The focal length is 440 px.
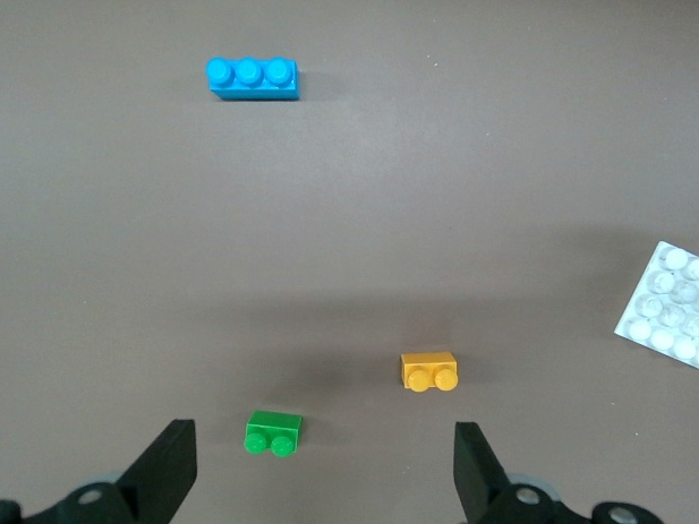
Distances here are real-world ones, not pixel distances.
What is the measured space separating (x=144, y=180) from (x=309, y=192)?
7.86 inches

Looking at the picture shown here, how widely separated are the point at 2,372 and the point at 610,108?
32.26 inches

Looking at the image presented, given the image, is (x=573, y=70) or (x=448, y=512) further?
(x=448, y=512)

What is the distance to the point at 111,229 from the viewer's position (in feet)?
1.761

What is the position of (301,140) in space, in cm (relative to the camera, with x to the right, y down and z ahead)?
(-5.6, -14.3, 52.1)

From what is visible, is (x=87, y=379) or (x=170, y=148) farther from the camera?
(x=87, y=379)

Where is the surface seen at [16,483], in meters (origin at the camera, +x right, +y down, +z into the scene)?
(-0.441, 0.294, 0.581)

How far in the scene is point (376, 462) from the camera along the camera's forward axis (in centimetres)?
57.1

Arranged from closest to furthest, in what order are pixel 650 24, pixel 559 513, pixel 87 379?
pixel 559 513, pixel 650 24, pixel 87 379

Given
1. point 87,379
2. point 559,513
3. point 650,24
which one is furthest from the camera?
point 87,379

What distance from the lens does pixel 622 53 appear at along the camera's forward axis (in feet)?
1.652

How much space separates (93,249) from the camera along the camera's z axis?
0.540 meters

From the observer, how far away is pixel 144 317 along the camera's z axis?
1.805 ft

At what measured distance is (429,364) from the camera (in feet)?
1.697

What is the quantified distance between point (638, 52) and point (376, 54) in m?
0.304

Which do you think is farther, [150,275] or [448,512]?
[448,512]

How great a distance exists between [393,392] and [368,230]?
209 mm

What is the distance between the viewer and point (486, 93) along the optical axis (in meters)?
0.512

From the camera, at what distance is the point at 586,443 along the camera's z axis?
22.23 inches

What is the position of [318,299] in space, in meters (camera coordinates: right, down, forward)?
(-0.038, 0.046, 0.545)

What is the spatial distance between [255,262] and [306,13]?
0.296 meters

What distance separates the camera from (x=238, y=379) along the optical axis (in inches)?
22.00

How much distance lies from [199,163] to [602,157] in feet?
1.579
